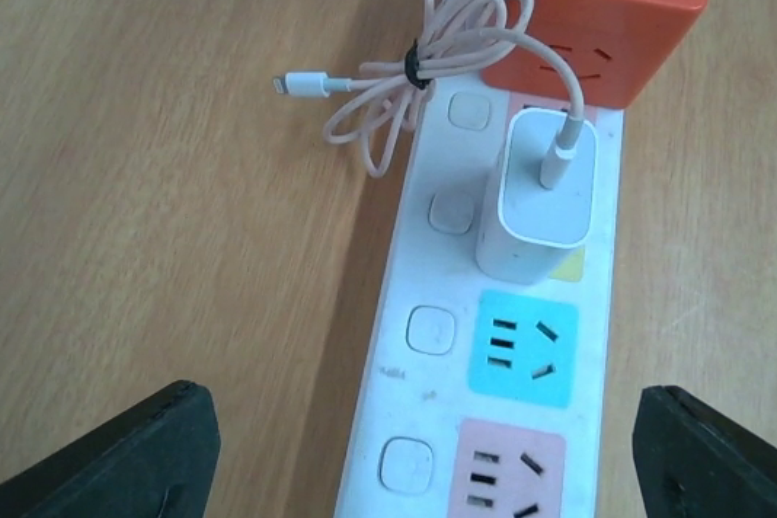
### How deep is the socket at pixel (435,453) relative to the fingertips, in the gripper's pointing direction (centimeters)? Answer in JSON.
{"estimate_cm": 5.4}

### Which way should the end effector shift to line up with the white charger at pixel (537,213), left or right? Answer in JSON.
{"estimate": "right"}

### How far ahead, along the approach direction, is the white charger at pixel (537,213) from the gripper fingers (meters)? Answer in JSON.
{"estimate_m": 0.072}

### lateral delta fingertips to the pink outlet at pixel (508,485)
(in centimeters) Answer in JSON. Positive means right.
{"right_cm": 2.5}

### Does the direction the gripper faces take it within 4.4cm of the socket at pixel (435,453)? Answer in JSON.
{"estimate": false}

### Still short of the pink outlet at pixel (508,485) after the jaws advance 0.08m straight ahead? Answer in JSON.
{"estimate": false}

